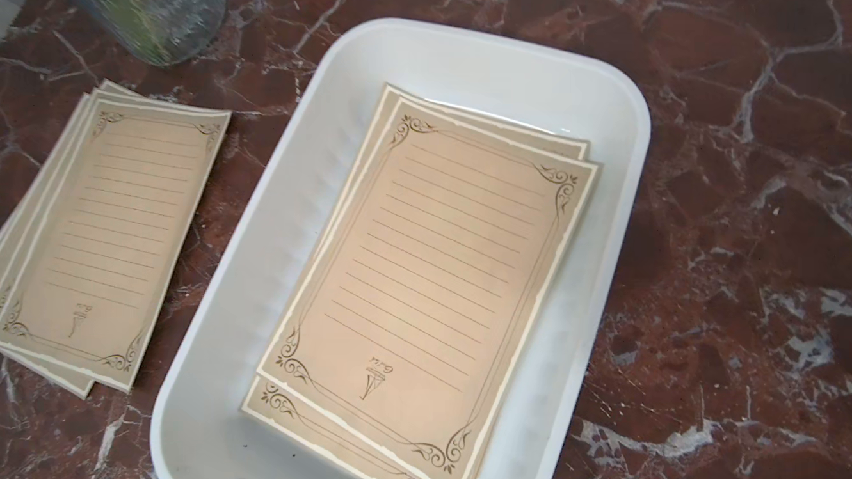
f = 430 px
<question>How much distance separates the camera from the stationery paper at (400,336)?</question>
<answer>About 33.8 cm</answer>
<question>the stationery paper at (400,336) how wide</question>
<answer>About 18.4 cm</answer>
